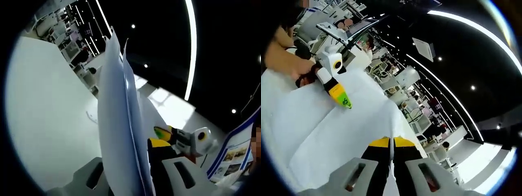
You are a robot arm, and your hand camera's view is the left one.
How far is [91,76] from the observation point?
2.124 metres

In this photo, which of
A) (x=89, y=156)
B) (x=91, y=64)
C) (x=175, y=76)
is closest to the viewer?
(x=89, y=156)

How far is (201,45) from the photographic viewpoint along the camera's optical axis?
1326 millimetres

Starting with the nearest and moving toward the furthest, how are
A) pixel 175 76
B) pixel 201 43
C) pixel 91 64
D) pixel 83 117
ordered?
pixel 83 117
pixel 201 43
pixel 175 76
pixel 91 64

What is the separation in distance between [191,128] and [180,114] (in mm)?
628

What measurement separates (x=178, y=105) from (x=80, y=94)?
116.93 inches

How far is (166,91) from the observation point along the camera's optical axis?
3351mm

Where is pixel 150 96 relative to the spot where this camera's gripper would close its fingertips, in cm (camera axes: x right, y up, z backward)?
(48.6, 10.2, -326.0)

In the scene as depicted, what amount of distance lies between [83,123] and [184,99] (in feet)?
10.690

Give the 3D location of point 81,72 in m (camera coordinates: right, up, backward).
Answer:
(-1.764, 0.783, -2.148)

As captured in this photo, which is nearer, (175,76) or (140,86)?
(175,76)

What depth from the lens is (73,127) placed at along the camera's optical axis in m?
0.166

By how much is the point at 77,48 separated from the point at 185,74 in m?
3.002

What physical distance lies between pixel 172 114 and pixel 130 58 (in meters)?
3.294

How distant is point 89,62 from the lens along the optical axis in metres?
4.484

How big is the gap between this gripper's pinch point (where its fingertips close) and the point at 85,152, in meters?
0.137

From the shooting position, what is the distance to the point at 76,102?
0.302m

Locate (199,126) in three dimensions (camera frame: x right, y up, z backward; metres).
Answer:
(1.929, -0.885, -2.107)

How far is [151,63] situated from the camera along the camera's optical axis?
3238 millimetres

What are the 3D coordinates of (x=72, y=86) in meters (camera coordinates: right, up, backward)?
(-0.367, 0.066, -0.371)

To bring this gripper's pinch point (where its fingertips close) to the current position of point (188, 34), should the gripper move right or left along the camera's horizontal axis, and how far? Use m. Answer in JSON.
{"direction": "right", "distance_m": 1.207}

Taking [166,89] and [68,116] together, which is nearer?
[68,116]

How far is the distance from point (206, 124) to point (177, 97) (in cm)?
151.8

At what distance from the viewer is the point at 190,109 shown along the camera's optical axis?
2.573 m

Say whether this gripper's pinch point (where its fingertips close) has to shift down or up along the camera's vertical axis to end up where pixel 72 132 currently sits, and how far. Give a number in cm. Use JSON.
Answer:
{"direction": "down", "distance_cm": 3.1}

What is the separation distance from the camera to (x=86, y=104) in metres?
0.428

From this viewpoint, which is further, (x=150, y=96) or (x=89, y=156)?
(x=150, y=96)
